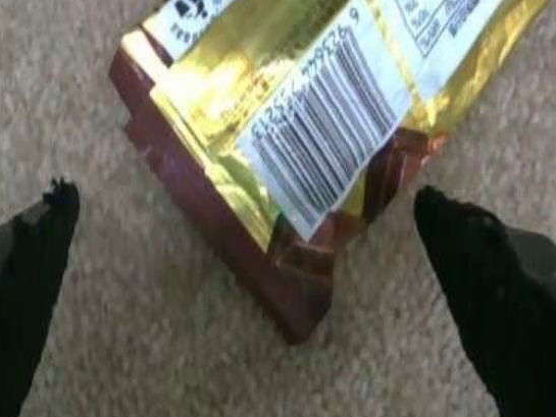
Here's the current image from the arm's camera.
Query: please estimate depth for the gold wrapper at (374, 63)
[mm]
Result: 125 millimeters, roughly.
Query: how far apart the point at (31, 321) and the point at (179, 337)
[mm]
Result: Around 40 millimeters.
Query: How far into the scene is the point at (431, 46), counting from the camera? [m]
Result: It's roughly 0.130 meters from the lens.
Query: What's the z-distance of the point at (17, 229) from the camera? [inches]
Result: Somewhere near 3.7 inches.
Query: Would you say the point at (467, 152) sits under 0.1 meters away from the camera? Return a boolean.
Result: False
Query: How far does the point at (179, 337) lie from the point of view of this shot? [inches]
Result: The camera is 5.0 inches from the point at (179, 337).
